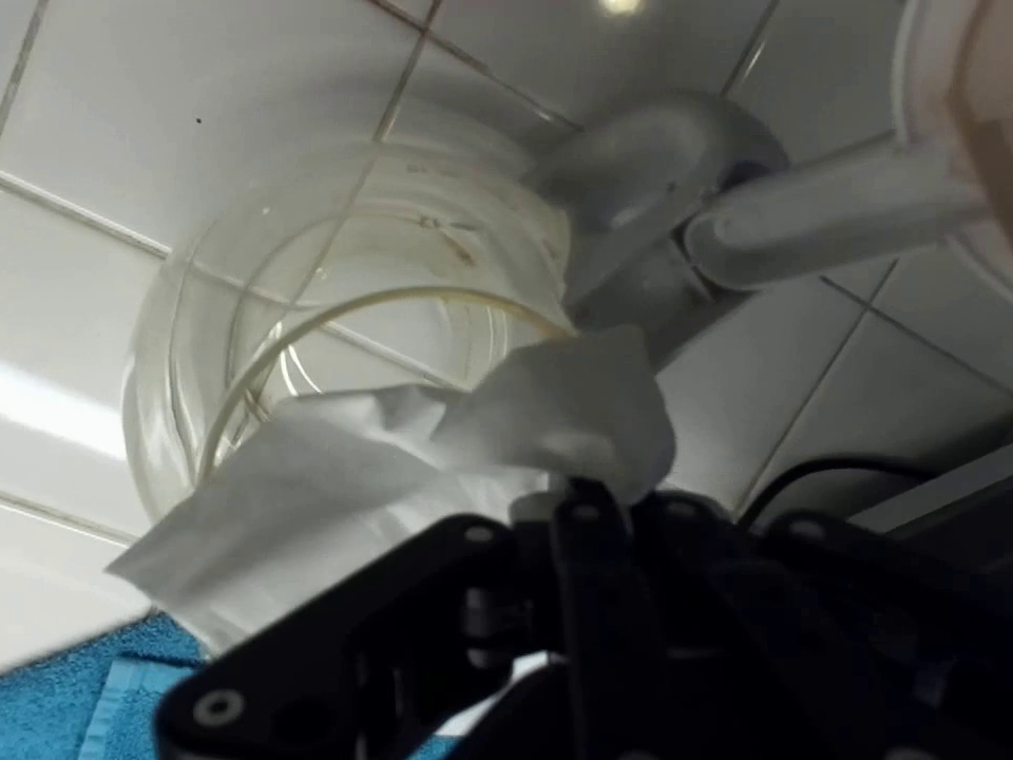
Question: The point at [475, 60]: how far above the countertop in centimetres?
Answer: 0.0

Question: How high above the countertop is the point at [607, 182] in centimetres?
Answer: 1.7

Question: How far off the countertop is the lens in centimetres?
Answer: 29.5

